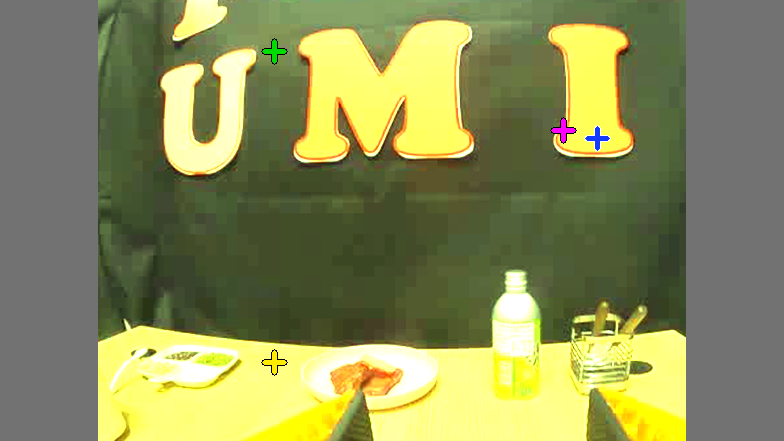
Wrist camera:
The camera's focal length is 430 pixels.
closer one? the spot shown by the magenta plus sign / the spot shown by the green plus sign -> the spot shown by the magenta plus sign
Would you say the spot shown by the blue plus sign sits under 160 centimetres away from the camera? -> yes
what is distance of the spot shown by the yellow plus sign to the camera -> 72.5 centimetres
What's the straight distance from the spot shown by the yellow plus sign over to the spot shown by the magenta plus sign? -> 72.9 centimetres
